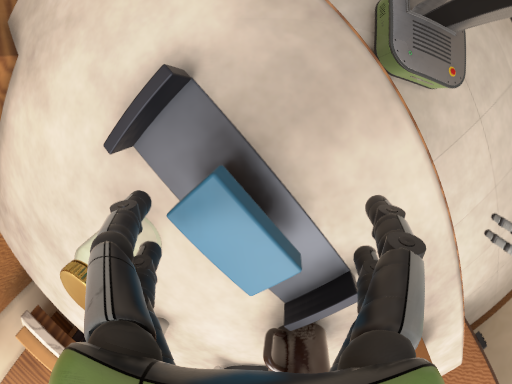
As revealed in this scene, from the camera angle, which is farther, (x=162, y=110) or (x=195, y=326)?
(x=195, y=326)

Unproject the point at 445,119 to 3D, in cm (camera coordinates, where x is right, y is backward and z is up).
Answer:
(111.2, -91.9, 42.5)

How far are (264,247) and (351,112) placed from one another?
141 mm

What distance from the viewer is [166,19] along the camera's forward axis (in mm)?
162

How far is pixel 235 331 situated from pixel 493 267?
2693 mm

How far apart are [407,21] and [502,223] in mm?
880

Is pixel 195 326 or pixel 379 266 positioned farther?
pixel 195 326

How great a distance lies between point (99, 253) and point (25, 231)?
59.1 centimetres

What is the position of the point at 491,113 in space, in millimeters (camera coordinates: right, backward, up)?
(1591, -817, 530)

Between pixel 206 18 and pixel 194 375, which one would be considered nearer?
pixel 194 375

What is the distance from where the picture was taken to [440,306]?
0.260 metres

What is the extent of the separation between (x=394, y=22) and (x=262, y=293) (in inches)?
41.94

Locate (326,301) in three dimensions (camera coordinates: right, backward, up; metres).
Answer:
(0.081, -0.226, -0.126)

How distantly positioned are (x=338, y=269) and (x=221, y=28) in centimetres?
28.7

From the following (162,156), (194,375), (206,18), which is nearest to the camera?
(194,375)

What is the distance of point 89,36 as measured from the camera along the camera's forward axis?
16.9 cm

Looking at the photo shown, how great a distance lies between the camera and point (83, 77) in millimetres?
190

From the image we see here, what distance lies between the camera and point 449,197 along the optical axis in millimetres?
1082

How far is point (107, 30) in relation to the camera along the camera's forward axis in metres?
0.167

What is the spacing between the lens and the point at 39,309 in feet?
2.298

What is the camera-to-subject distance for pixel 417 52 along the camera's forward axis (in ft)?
2.081

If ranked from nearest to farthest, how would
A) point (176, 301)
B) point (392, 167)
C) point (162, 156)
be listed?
1. point (392, 167)
2. point (162, 156)
3. point (176, 301)

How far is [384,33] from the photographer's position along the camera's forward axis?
682mm
